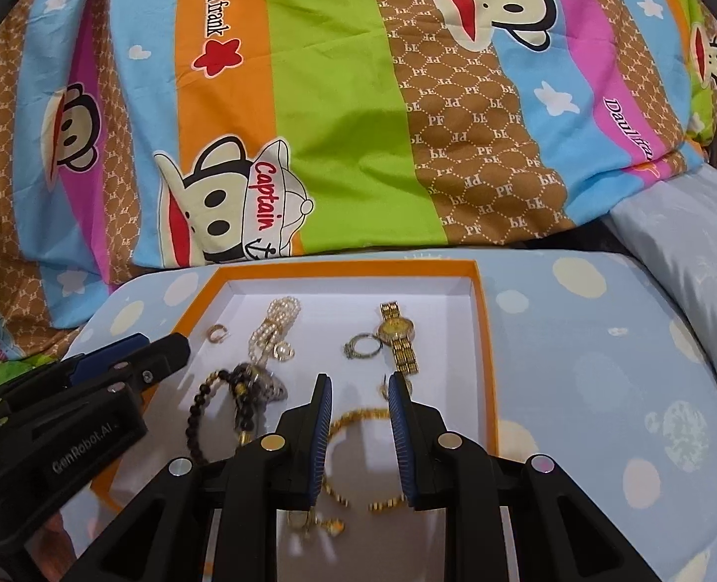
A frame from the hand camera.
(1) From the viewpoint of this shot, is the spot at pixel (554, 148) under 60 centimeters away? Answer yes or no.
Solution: yes
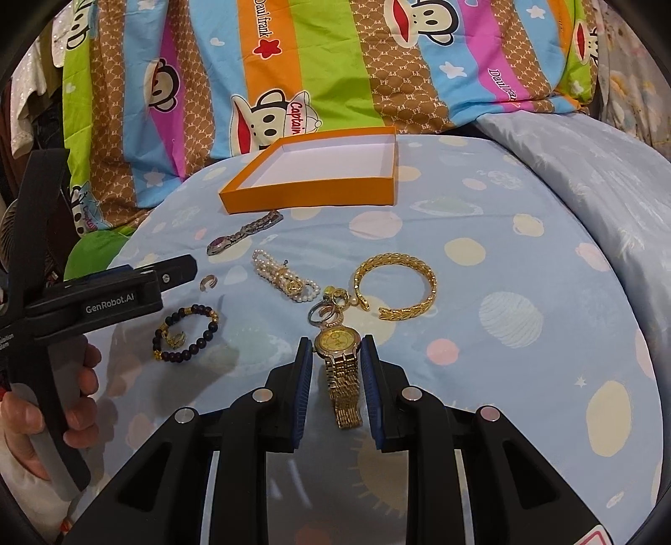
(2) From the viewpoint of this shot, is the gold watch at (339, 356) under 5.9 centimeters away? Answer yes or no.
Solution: no
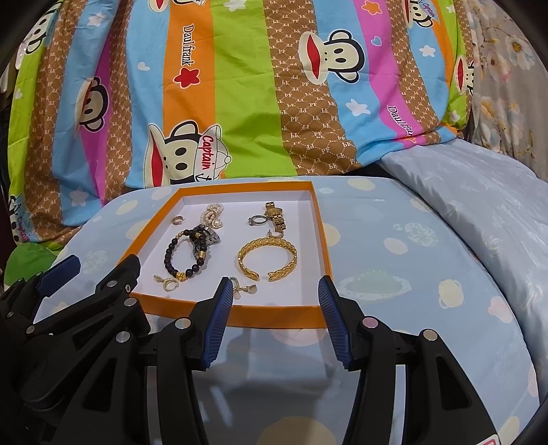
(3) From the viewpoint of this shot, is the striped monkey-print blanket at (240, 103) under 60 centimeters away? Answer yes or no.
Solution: yes
